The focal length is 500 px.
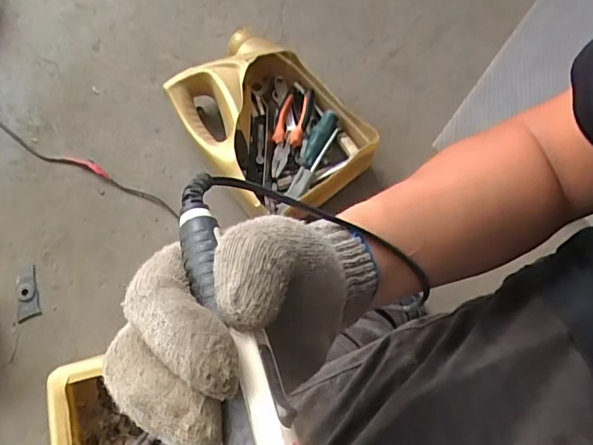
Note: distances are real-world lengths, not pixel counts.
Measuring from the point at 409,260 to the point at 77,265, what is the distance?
597 millimetres

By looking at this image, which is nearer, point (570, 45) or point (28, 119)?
point (28, 119)

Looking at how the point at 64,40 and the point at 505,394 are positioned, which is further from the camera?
the point at 64,40

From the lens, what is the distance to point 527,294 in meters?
0.38

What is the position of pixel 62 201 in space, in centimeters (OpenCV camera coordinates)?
(-37.1, -3.3, 77.0)

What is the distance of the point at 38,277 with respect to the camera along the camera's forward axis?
0.72m

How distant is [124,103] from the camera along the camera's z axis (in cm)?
82.1

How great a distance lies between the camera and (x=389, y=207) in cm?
30.3

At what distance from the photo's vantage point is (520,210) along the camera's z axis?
1.119ft

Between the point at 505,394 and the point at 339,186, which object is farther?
the point at 339,186

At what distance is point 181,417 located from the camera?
0.17 metres

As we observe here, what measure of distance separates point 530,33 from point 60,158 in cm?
82.6

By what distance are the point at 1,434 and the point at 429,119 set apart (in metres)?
0.80

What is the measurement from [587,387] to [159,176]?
624 mm

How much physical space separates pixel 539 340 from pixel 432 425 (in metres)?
0.09

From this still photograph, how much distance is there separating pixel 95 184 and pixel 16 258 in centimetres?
16.3

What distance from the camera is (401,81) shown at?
0.88 meters

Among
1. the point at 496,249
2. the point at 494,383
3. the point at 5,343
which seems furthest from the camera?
the point at 5,343

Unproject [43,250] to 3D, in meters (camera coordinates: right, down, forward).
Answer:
(-0.385, 0.043, 0.737)

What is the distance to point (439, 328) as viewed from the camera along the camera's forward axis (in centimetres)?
36.3

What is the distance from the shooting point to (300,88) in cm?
84.5

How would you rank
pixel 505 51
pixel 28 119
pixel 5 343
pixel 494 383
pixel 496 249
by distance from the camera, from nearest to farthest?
pixel 494 383 < pixel 496 249 < pixel 5 343 < pixel 28 119 < pixel 505 51

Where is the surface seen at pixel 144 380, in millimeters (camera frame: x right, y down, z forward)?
(-54, 57, 176)
